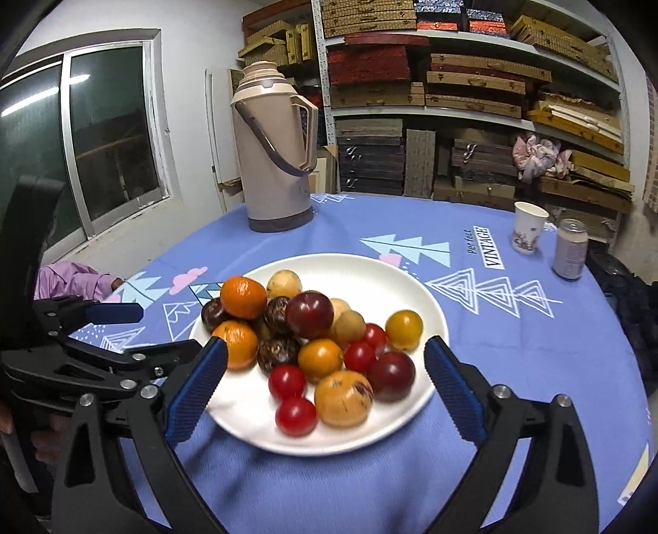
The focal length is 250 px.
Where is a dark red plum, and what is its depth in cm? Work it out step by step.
Pixel: (309, 314)
Edge pixels: (284, 315), (334, 315)
Size in the image = 334 − 284 = 50 px
Physical size ≈ 4.1 cm
Depth = focal length × physical size ÷ size in the image = 250 × 4.1 ÷ 50 = 20.5 cm
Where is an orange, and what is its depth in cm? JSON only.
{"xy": [242, 297], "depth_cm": 22.0}
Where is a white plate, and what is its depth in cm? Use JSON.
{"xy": [362, 267], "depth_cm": 32.3}
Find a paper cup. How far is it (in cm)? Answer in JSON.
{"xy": [530, 228], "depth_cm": 33.5}
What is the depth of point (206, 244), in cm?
51.4
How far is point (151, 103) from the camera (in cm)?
94.4
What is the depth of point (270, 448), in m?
0.13
